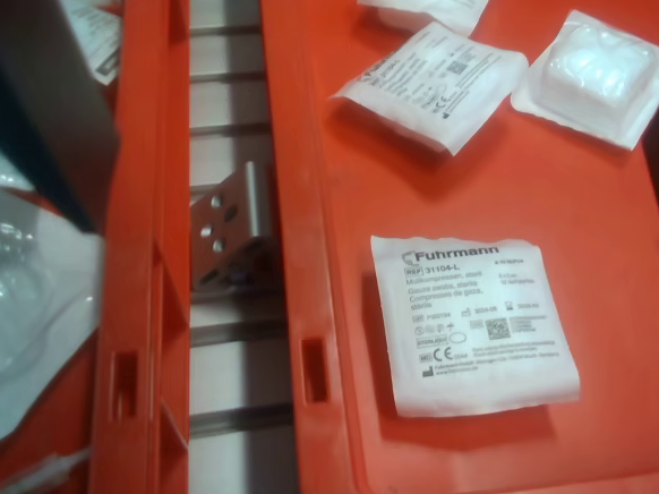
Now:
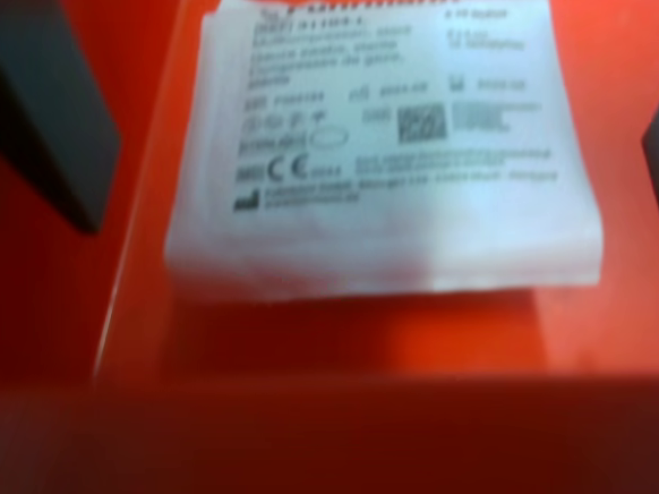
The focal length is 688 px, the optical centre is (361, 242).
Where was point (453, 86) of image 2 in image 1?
[508, 308]
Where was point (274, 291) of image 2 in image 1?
[445, 413]
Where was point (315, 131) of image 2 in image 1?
[450, 334]
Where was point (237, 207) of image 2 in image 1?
[424, 375]
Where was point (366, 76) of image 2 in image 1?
[467, 302]
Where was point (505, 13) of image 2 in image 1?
[522, 260]
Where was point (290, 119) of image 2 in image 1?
[437, 327]
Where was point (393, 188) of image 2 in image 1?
[491, 363]
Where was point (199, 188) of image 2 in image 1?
[402, 365]
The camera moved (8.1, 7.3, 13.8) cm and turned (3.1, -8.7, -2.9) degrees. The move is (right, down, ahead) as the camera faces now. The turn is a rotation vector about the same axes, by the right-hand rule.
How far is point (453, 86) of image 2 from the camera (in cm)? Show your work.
Same point in image 1: (508, 308)
Lens distortion: small
Without the rotation = (508, 308) rotated by (-3.1, 8.7, 2.9) degrees = (619, 360)
Parallax in y = 360 - 86 = 274 px
Pixels from centre = 360 - 242 = 118 px
Depth = (focal length × move down - pixels from centre × move ahead) / parallax = (688 × 7.3 - 118 × 13.8) / 274 = (5022.4 - 1628.4) / 274 = 3394 / 274 = 12.4 cm
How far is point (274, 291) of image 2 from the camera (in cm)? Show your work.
Same point in image 1: (445, 413)
Lens distortion: small
Without the rotation = (445, 413) rotated by (-3.1, 8.7, 2.9) degrees = (546, 466)
Parallax in x = 546 - 274 = 272 px
Pixels from centre = 546 - 361 = 185 px
Depth = (focal length × move right - pixels from centre × move ahead) / parallax = (688 × 8.1 - 185 × 13.8) / 272 = (5572.8 - 2553) / 272 = 3019.8 / 272 = 11.1 cm
